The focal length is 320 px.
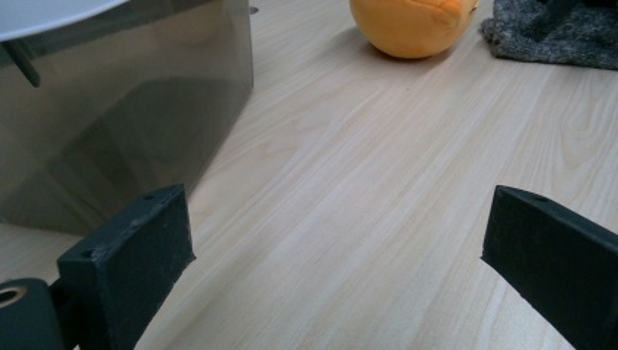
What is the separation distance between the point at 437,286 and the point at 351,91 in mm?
195

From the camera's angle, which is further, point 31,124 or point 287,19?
point 287,19

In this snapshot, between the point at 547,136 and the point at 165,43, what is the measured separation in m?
0.27

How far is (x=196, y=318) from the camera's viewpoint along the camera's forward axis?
15.1 centimetres

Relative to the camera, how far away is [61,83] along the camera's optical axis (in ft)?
0.36

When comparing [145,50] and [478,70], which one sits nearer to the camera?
[145,50]

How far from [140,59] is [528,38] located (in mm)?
362

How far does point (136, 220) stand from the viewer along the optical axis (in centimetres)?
6.8

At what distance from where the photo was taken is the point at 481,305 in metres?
0.15

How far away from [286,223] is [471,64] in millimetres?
271

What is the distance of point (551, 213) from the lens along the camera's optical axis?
2.86 inches

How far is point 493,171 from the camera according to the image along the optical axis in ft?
0.70

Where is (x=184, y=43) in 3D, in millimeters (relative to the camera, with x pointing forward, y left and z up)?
(173, 68, 73)

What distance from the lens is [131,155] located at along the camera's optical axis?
5.77 inches

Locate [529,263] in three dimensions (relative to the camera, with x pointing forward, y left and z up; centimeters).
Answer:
(7.8, -5.5, -2.2)

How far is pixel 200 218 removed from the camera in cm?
19.5

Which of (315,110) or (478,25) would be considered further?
(478,25)

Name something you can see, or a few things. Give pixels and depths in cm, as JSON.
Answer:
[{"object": "grey fuzzy cloth", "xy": [554, 34], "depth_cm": 31.5}, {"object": "orange plush toy", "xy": [407, 25], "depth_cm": 29.2}]
